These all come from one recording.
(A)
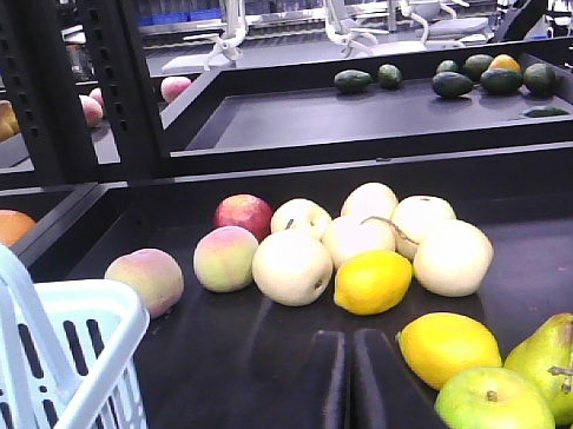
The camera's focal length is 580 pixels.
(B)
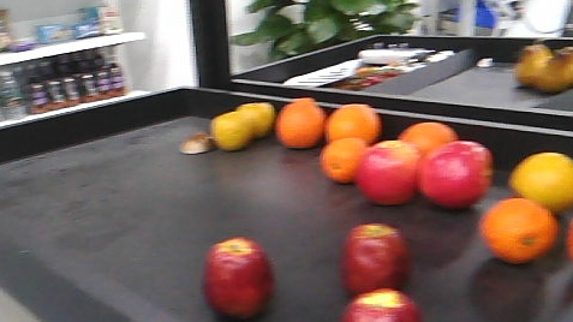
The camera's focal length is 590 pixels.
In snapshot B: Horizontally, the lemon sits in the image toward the right.
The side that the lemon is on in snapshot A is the right.
